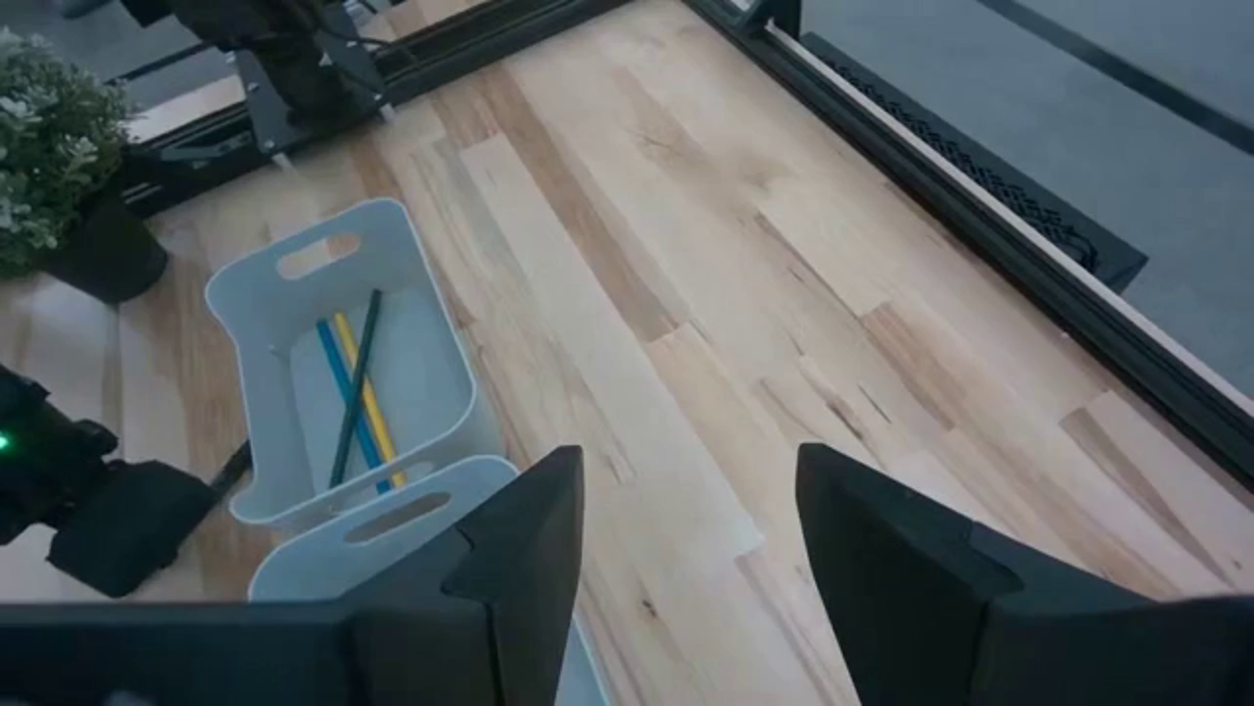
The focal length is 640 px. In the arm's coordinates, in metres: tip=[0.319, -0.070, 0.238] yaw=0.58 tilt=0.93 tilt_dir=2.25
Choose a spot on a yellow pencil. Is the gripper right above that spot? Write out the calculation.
Yellow pencil: at (341, 320)
Where the gripper would land: (716, 658)
Gap right in the image ≈ -0.258 m
Gap up in the image ≈ 0.229 m
Image right, in the arm's axes = (cos(yaw), sin(yaw)) = (cos(0.58), sin(0.58)) = (0.836, 0.548)
Image up, in the arm's axes = (-sin(yaw), cos(yaw)) = (-0.548, 0.836)
Move = gap right × image right + gap up × image up = -0.258 × (0.836, 0.548) + 0.229 × (-0.548, 0.836) = (-0.341, 0.050) m
Goal = tip + move = (0.319, -0.070) + (-0.341, 0.050) = (-0.022, -0.020) m
Distance to move = √((-0.341)² + 0.050²) = 0.345 m
Lined up (within 0.02 m)? 0.345 ≥ 0.02, so no
